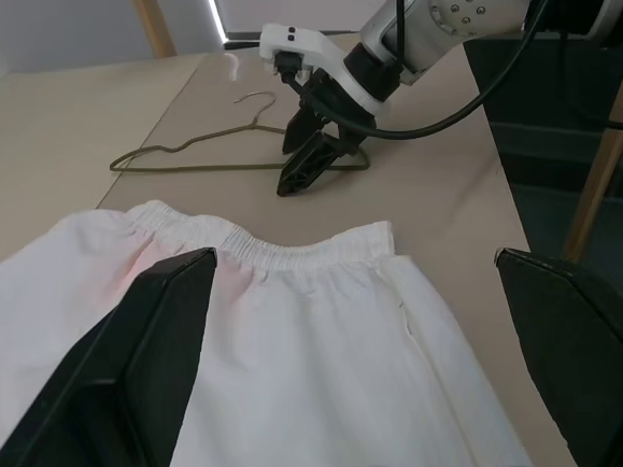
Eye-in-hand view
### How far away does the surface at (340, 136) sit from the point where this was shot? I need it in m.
It's about 0.37 metres away.

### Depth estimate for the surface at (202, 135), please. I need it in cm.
Maybe 50 centimetres.

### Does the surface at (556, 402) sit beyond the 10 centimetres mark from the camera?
no

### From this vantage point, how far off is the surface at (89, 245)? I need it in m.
0.37 metres or so.

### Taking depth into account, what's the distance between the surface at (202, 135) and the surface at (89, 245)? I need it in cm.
That's roughly 20 centimetres.

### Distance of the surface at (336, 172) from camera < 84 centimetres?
yes

